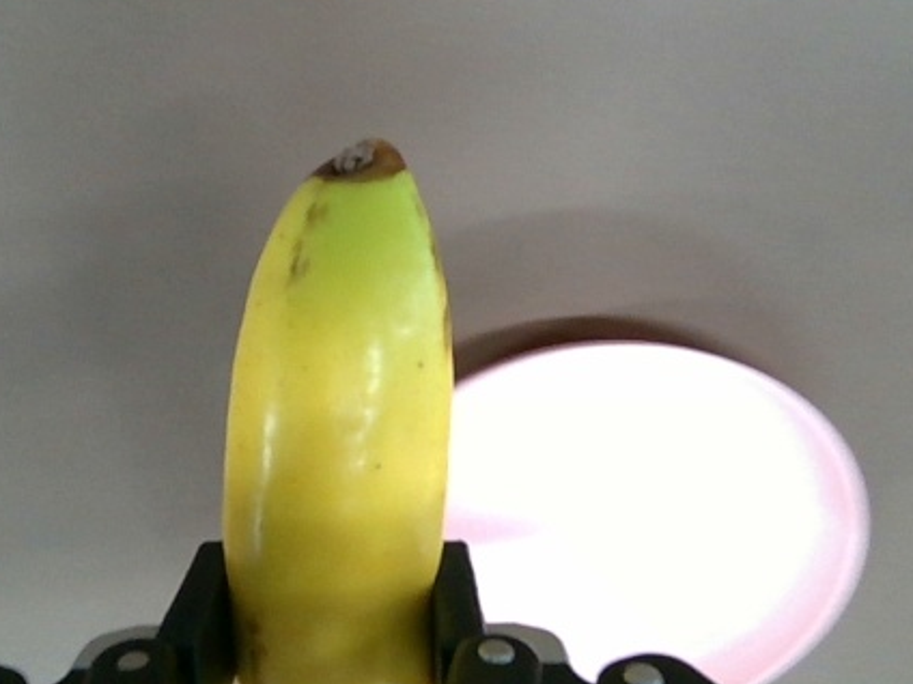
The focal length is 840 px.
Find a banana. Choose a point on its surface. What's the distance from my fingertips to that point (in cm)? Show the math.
Where the fingertips would meet: at (333, 583), depth ≈ 16.4 cm
Banana: at (343, 379), depth ≈ 12.7 cm
Ahead = object depth - fingertip depth = 12.7 - 16.4 = -3.7 cm
Right of the fingertips ≈ 0.4 cm
Down from the fingertips ≈ -4.5 cm
Straight-line distance = √(ahead² + right² + down²) = √((-3.7)² + 0.4² + (-4.5)²) = 5.8 cm
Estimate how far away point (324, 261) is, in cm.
12.9
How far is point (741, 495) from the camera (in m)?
0.319
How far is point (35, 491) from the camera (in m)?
0.340
